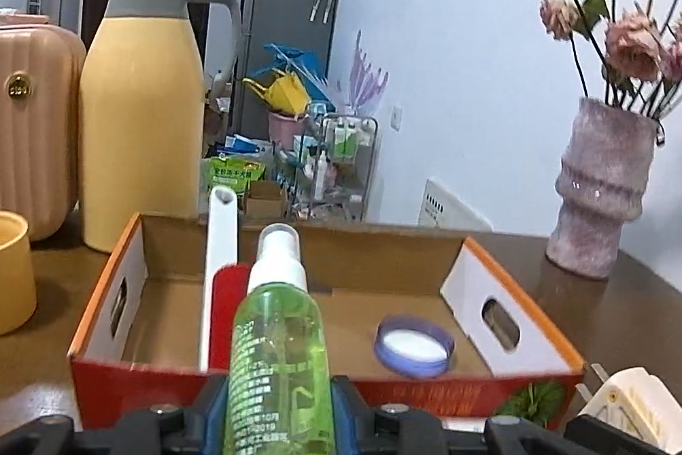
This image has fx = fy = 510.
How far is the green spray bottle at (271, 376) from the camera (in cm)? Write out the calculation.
Actual size ≈ 2.8 cm
Edge pixels: (228, 376), (330, 376)
Size in pixels = 330 - 228 = 102 px
Distance = focal length · actual size / size in pixels = 510 · 2.8 / 102 = 14.0 cm
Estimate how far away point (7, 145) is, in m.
0.46
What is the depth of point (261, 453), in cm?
11.7
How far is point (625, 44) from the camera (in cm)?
38.4
